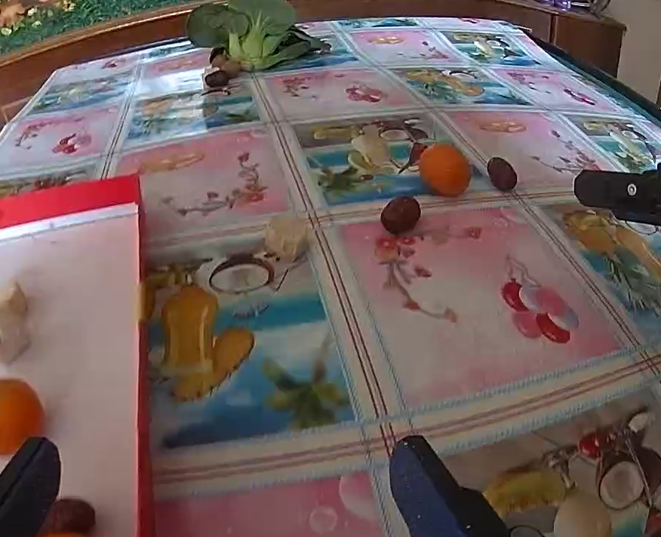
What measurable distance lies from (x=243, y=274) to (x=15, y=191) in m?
0.238

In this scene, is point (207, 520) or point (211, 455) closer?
point (207, 520)

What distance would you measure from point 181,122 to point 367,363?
0.313m

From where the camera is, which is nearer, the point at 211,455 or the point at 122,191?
the point at 211,455

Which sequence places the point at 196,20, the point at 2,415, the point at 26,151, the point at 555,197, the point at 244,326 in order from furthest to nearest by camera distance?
the point at 196,20 > the point at 26,151 > the point at 555,197 > the point at 244,326 > the point at 2,415

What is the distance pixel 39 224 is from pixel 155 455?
0.193 metres

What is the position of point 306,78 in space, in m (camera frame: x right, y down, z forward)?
(-0.018, -0.210, 0.485)

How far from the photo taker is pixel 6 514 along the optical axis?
2.39 inches

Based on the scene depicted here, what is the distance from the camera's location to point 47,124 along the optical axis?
43.0 centimetres

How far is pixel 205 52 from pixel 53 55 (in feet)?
2.822

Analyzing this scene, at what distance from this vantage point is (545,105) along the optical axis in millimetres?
455

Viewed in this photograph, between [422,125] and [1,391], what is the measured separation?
365mm

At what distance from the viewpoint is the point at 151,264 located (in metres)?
0.248

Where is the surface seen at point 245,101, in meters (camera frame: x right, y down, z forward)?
(-0.078, -0.168, 0.439)

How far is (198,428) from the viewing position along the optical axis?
170mm

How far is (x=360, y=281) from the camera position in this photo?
0.779 feet

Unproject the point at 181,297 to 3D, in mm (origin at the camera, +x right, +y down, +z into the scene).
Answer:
(-76, 14, 228)

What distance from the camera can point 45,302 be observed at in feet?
0.704

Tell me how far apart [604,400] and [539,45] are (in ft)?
2.341

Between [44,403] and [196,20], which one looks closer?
[44,403]

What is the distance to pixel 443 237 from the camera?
268mm

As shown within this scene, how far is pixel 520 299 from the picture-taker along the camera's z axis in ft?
0.752

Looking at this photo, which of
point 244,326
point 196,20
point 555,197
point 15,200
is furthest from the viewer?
point 196,20
